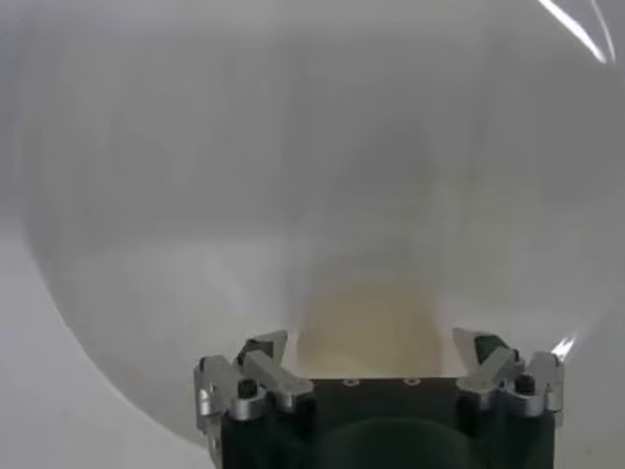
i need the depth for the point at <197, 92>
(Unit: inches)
9 in
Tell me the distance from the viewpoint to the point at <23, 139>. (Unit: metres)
0.22 m
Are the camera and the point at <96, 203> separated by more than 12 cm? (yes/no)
yes
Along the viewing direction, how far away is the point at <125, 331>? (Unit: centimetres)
22 cm
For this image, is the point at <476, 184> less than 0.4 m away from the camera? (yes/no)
yes
